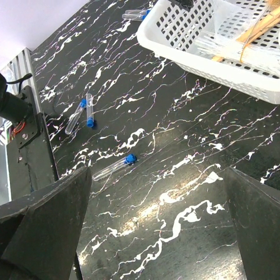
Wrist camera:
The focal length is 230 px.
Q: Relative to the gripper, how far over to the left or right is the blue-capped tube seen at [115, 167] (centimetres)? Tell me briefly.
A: Approximately 7.4 cm to the left.
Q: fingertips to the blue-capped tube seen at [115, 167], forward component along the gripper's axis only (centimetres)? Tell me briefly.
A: Approx. 14.2 cm.
